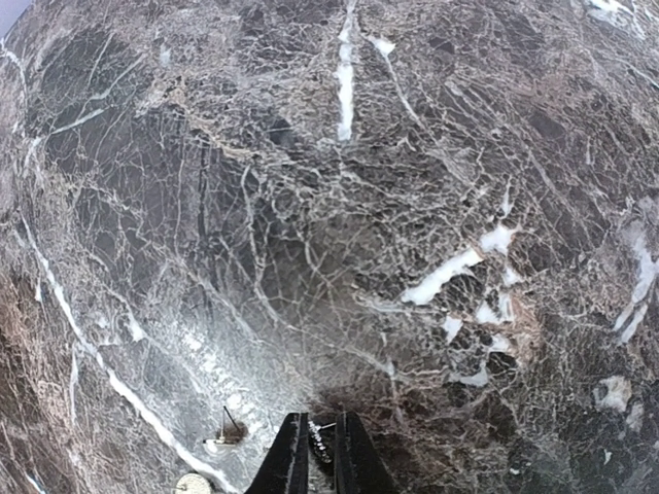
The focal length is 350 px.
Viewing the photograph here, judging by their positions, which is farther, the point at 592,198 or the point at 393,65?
the point at 393,65

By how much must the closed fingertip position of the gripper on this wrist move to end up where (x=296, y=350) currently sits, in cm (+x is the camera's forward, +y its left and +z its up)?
(1.0, 0.8, 2.1)

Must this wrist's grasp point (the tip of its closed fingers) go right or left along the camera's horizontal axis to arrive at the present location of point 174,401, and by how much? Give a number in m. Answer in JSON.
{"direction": "left", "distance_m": 0.052}

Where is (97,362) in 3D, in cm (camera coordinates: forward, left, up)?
(12.0, 9.1, -4.7)

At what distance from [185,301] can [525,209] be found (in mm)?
115

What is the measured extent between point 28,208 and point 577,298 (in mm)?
246

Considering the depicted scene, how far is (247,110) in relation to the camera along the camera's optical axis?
4.75 inches

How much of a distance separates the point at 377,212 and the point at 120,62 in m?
0.152

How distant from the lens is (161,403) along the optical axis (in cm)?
11.1

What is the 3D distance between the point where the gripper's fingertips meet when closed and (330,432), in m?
0.006

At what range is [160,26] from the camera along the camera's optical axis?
142 mm

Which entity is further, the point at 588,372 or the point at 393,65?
the point at 393,65

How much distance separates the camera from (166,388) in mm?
111

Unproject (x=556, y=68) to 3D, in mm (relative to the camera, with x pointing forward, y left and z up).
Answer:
(98, -87, 66)

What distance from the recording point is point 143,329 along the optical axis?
117 millimetres

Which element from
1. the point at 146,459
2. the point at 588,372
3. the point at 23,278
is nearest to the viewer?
the point at 588,372

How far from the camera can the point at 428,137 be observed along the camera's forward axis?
0.105 metres

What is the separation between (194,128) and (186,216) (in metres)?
0.035

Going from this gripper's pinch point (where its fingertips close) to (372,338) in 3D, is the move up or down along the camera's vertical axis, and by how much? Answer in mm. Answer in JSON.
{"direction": "up", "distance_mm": 26}

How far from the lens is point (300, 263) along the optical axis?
4.24 inches

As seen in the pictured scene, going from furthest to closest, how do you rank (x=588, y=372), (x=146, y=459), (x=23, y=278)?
(x=23, y=278), (x=146, y=459), (x=588, y=372)

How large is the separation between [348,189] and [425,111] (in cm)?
3.7

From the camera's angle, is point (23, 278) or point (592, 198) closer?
point (592, 198)

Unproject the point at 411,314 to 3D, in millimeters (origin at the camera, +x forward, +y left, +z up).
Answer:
(98, -26, -19)

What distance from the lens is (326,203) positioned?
0.357 ft

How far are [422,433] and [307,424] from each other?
0.036 meters

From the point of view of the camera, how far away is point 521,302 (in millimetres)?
92
